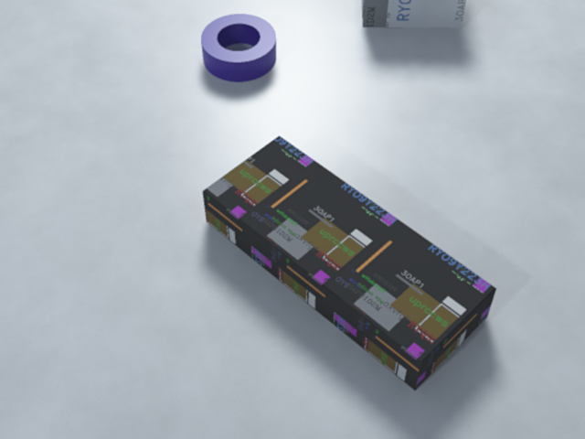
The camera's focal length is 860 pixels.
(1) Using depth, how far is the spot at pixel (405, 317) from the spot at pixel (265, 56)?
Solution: 24 cm
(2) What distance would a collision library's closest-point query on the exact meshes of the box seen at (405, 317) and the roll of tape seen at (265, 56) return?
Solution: 9 cm
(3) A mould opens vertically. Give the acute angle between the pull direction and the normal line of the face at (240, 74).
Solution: 90°
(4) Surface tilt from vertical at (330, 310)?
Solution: 0°
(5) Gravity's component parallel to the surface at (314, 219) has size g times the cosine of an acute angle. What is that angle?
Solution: 90°
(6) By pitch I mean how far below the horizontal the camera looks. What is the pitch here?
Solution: 51°
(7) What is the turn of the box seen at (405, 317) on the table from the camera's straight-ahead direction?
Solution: 45°
